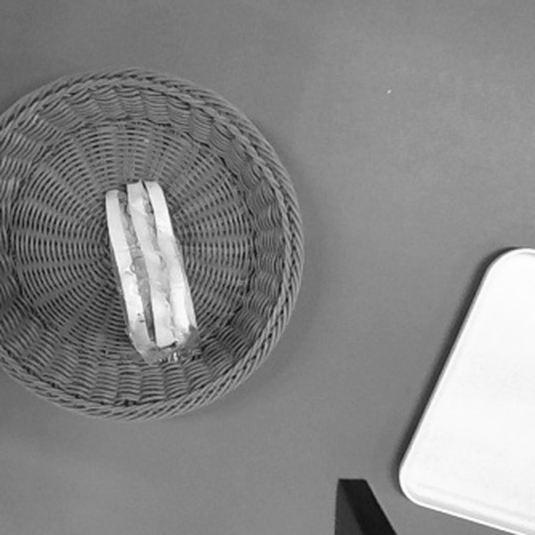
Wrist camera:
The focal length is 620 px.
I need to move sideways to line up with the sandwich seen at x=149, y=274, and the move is 2.8 centimeters to the left.
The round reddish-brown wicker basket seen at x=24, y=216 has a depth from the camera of 54.9 centimeters.
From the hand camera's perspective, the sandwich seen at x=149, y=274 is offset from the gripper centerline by 1.1 centimeters up.
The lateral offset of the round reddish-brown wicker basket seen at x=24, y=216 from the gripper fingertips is 14.5 centimeters to the left.
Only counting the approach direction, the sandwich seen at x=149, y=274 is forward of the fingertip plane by 31.5 centimeters.
